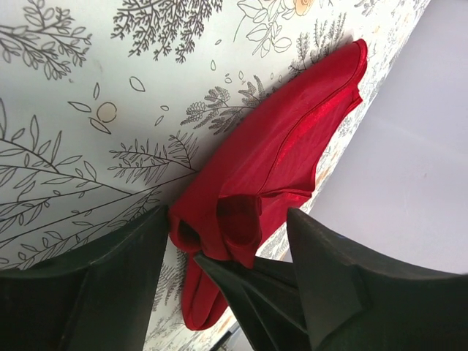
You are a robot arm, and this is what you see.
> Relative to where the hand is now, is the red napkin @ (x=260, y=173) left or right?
Looks like right.
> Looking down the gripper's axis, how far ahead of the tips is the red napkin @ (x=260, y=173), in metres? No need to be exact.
It's 0.04 m.
